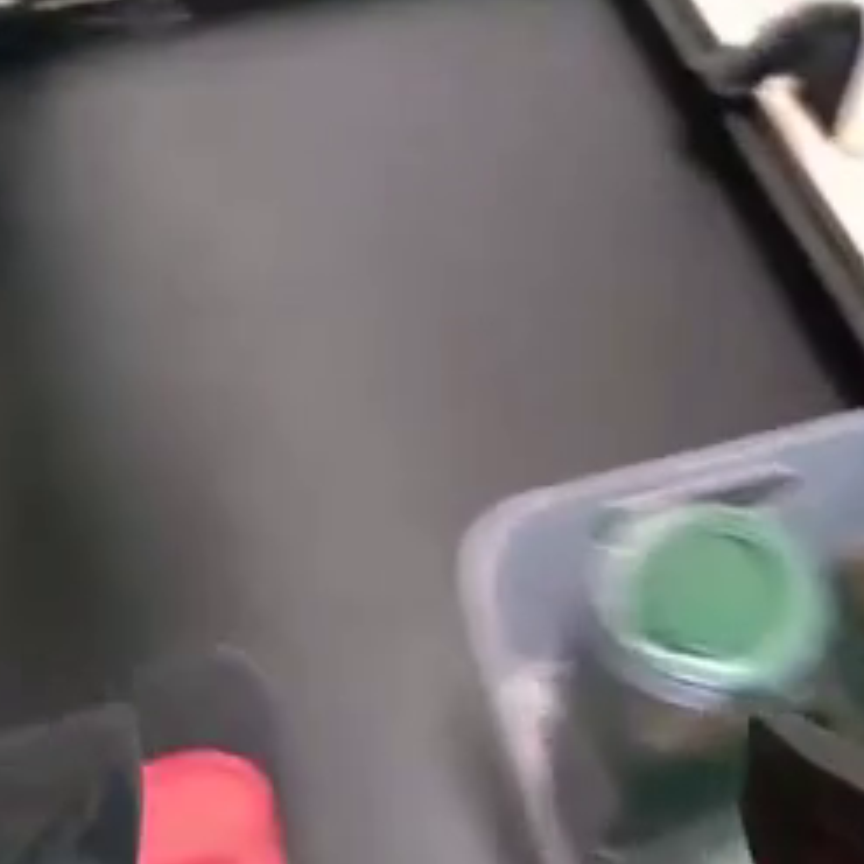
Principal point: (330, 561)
- quick one: x, y, z of the green-lidded jar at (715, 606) from the camera in inches? axes x right, y down, z forward.
= (3.1, 0.3, 9.4)
